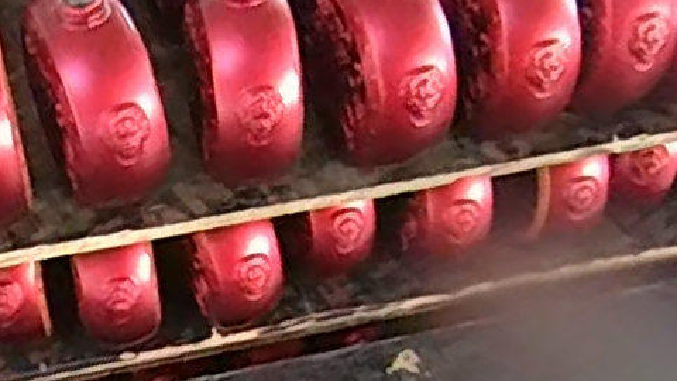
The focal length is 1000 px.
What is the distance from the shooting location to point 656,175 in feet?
2.791

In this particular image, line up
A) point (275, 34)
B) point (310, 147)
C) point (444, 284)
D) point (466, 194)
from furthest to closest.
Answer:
point (444, 284) → point (466, 194) → point (310, 147) → point (275, 34)

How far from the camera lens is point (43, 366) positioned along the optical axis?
774 millimetres

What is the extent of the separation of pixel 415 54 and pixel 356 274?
265mm

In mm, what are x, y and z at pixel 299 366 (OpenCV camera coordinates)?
(-31, 137, 776)

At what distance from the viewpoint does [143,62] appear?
1.946 feet

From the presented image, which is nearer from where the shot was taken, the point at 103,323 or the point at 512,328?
the point at 103,323

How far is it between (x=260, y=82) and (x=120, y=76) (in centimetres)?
8.4

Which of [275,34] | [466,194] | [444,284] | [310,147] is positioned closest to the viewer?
[275,34]

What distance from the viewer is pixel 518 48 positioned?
646 millimetres

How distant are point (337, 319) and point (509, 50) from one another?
0.287 metres

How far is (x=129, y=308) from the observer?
2.320 feet

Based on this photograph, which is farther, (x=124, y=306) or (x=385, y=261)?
(x=385, y=261)

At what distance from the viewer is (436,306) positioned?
33.45 inches

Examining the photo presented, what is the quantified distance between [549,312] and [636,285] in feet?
0.268

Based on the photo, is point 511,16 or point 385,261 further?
point 385,261

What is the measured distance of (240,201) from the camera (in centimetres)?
67.6

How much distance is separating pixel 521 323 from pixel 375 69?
315 millimetres

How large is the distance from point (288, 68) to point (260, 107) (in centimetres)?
3.2

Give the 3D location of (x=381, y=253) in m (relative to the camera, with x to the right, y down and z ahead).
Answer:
(0.035, 0.052, 0.837)

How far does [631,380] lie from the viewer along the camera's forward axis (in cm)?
80.1

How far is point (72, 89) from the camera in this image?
0.574 meters

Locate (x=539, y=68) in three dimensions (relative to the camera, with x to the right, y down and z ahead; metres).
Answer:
(0.123, -0.075, 0.641)
